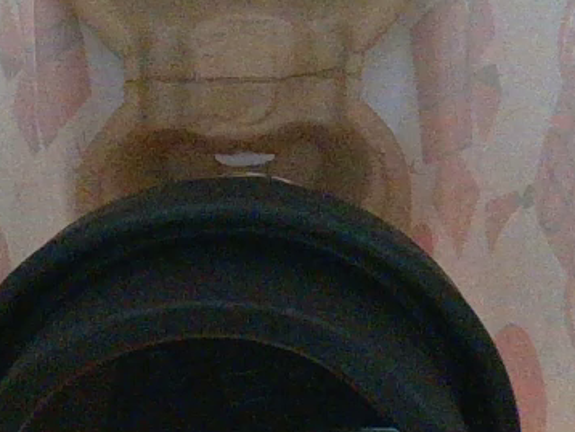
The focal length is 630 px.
In this picture, how far from the camera is the coffee near x=227, y=405? Tell me briefly.
7.6 centimetres or so.
Work out how far pixel x=344, y=387 is from the camera's viewpoint. Tell me briefly.
Pixel x=344, y=387 sits about 7.5 centimetres away.
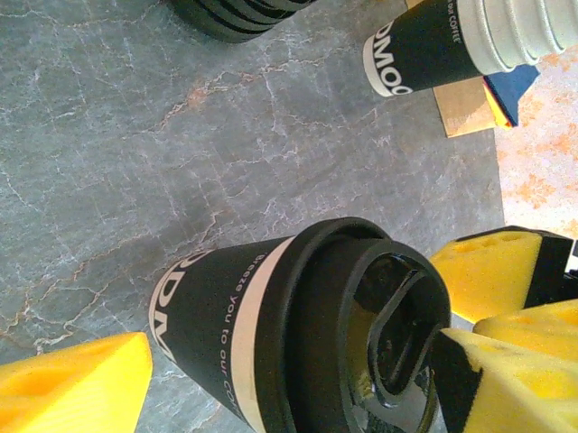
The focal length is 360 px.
In this picture, how far from the camera is the takeout coffee near x=272, y=334? Tell me briefly.
9.8 centimetres or so.
Work out how far pixel x=138, y=402 is from the camera's viewpoint. Tell me briefly.
Pixel x=138, y=402 sits about 8.9 centimetres away.
